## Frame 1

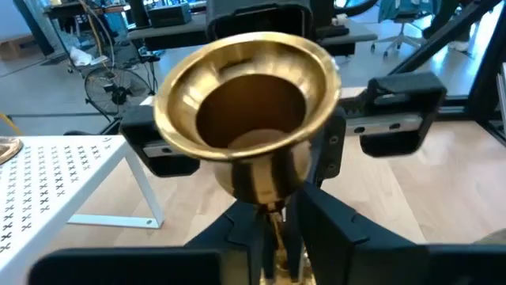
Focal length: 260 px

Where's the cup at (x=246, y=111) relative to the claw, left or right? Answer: Left.
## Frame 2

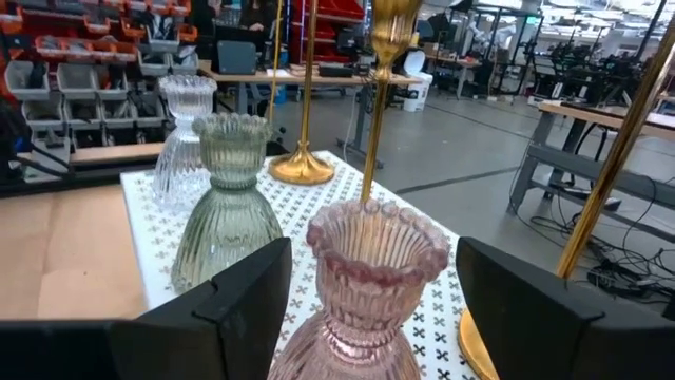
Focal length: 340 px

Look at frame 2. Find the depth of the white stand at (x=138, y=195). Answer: 0.268 metres.
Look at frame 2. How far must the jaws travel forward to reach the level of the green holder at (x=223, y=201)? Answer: 0.068 metres.
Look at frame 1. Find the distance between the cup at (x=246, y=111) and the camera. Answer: 0.089 metres.
